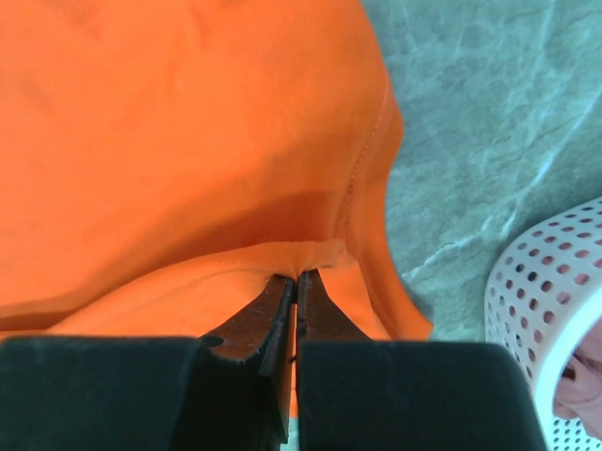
Pixel (191, 323) — depth? Roughly is fine.
Maybe 9 inches.
Give me the depth of pixel (100, 95). Roughly is fine.
The depth is 7 inches.
Do you think pixel (282, 46) or pixel (440, 194) is closer to the camera?
Pixel (282, 46) sits closer.
Pixel (100, 95) is how far from pixel (191, 323)? Roughly is fine.
Just about 5 inches.
What's the z-distance of pixel (555, 113) from the camera? Roughly is fine.
Close to 8 inches.
Where along the depth axis is pixel (156, 210), counting from the camera? Roughly is fine.
I'd estimate 8 inches.
From where this photo was taken, how far away is pixel (5, 153)? Roughly is fine.
7 inches, roughly.
